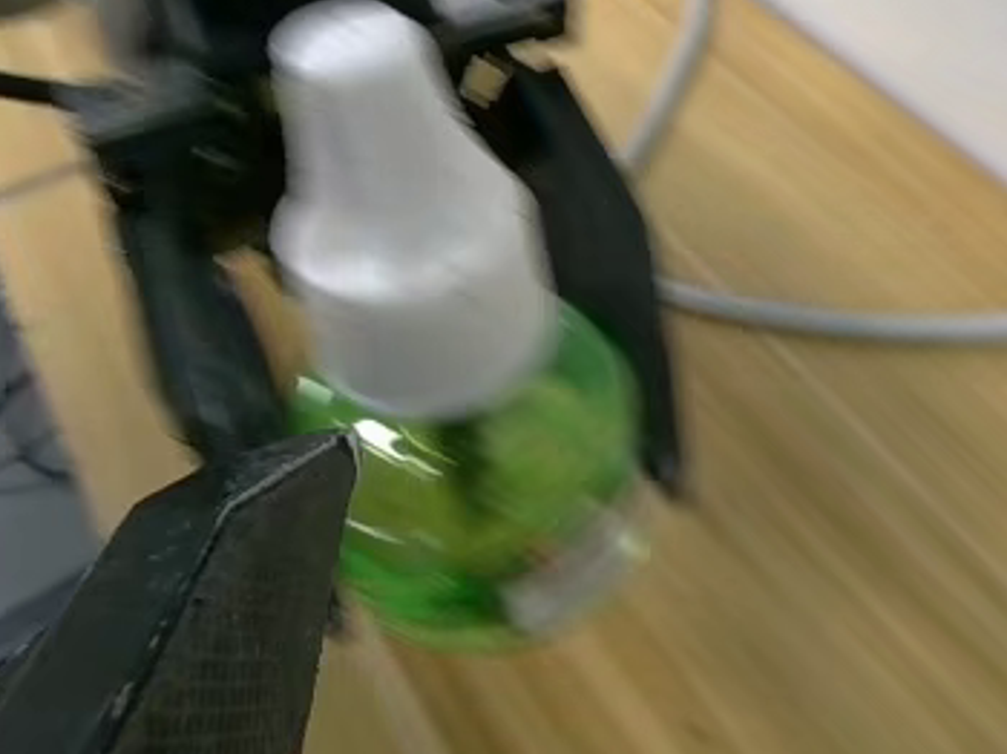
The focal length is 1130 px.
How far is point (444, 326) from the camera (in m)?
0.123
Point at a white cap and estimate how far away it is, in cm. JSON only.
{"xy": [404, 228], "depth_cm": 11.8}
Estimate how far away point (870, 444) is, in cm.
32.5
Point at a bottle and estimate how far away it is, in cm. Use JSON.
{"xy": [487, 401], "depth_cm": 13.3}
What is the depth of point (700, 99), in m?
0.419
